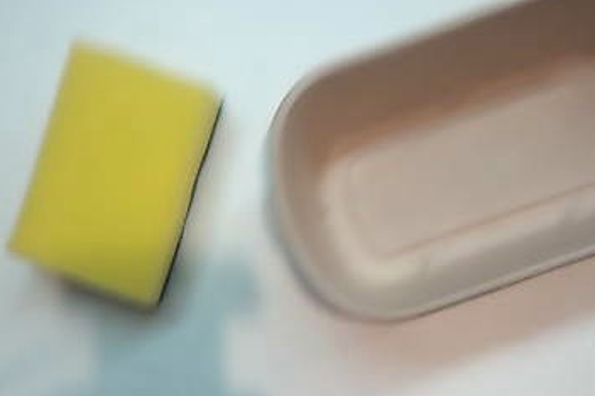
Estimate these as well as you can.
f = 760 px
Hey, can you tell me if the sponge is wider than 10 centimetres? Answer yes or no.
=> no
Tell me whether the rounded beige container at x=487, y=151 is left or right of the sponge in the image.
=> right
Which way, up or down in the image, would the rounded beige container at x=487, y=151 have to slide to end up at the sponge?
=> down
